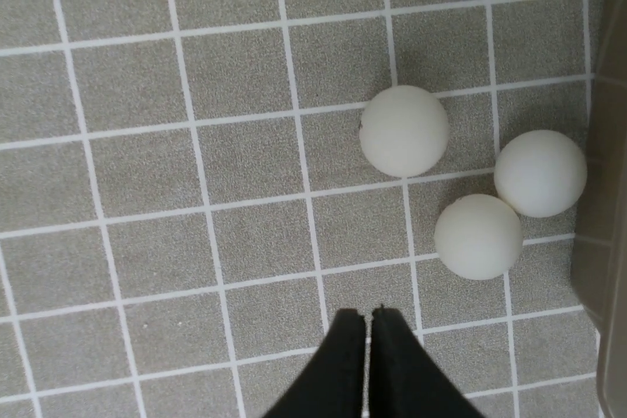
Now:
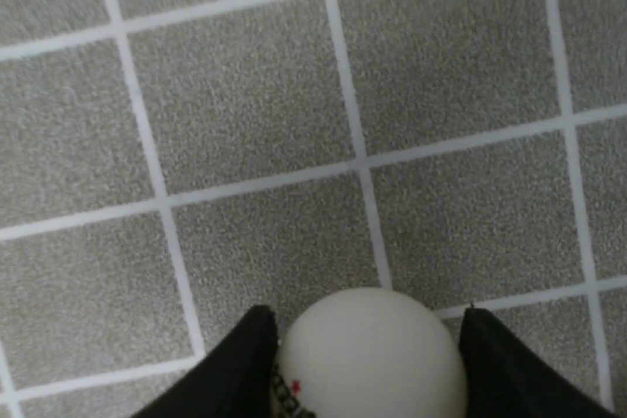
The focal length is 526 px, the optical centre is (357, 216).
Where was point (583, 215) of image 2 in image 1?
[492, 50]
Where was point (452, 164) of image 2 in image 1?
[431, 17]
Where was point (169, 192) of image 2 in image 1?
[288, 17]
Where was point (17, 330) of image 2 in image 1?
[199, 85]
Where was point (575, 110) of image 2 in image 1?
out of view
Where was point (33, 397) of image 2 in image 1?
[203, 124]
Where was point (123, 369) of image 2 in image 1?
[254, 112]
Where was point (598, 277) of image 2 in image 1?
[497, 83]
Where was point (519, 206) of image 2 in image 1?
[462, 42]
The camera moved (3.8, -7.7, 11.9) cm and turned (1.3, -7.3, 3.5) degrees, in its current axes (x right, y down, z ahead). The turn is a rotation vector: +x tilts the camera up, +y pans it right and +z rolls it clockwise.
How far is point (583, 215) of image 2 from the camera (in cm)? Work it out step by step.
Same point in image 1: (492, 50)
Lens distortion: small
Corrected for the turn = (492, 50) rotated by (-1.3, 7.3, -3.5) degrees = (554, 46)
Shift in y = 46 - 215 = -169 px
Pixels from centre = 46 - 216 = -170 px
Depth = (focal length * move down - pixels from centre * move ahead) / shift = (526 * (-7.7) - (-170) * 11.9) / (-169) = (-4050.2 - (-2023)) / (-169) = -2027.2 / (-169) = 12.0 cm
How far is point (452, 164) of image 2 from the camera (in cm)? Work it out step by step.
Same point in image 1: (431, 17)
Lens distortion: small
Corrected for the turn = (431, 17) rotated by (-1.3, 7.3, -3.5) degrees = (488, 19)
Shift in y = 19 - 164 = -145 px
Pixels from centre = 19 - 216 = -197 px
Depth = (focal length * move down - pixels from centre * move ahead) / shift = (526 * (-7.7) - (-197) * 11.9) / (-145) = (-4050.2 - (-2344.3)) / (-145) = -1705.9 / (-145) = 11.8 cm
